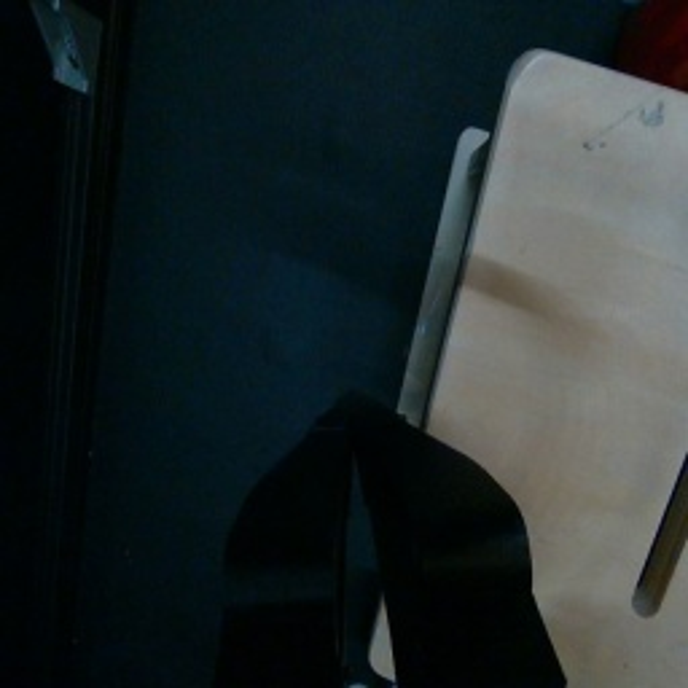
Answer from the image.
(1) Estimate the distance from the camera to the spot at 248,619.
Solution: 6.9 cm
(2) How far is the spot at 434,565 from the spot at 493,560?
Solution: 1.0 cm
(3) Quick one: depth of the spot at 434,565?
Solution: 7.0 cm
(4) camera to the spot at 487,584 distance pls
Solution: 7.1 cm
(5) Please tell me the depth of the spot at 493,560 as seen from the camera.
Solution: 7.1 cm
